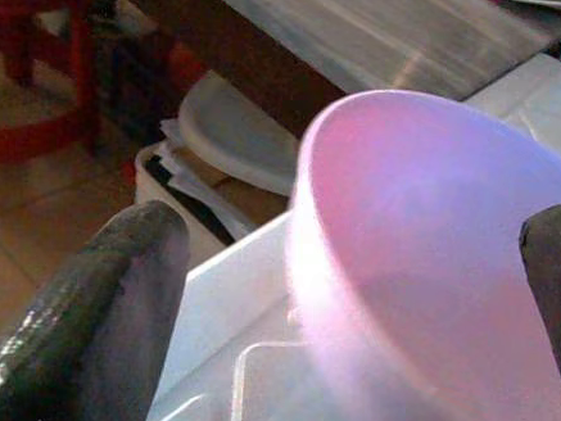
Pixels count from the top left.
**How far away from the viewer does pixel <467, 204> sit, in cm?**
19.1 centimetres

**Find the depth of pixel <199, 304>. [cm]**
18.3 centimetres

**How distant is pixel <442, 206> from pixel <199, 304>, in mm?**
95 millimetres

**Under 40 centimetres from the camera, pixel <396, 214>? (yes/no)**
yes

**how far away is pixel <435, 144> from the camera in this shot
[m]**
0.192 metres

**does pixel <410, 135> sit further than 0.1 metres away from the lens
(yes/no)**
yes

